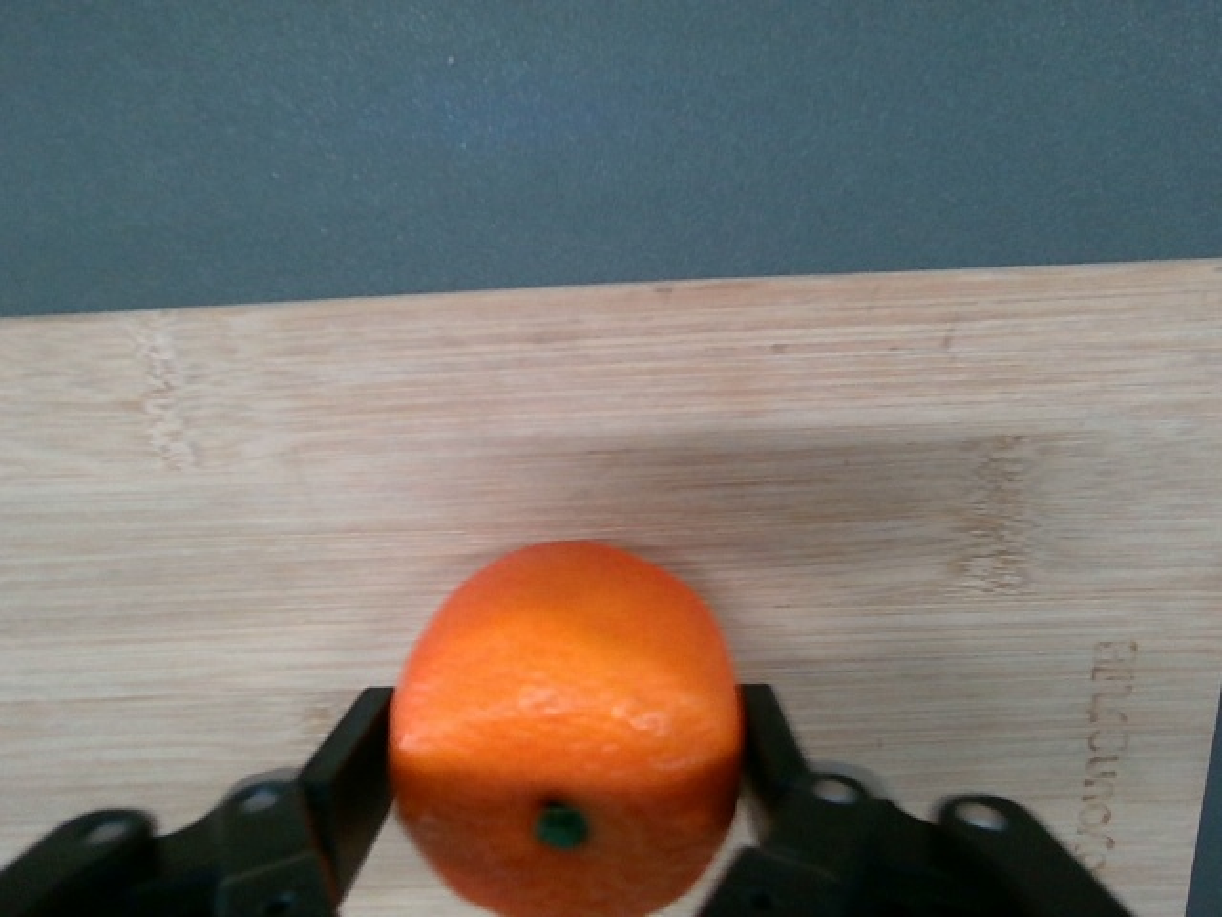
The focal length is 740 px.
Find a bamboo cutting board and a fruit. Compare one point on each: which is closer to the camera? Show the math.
Bamboo cutting board: at (936, 488), depth ≈ 16.4 cm
Fruit: at (566, 717), depth ≈ 11.8 cm
Depths: 11.8 < 16.4
Answer: fruit
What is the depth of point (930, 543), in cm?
16.7
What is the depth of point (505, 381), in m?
0.162
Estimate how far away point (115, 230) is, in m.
0.167
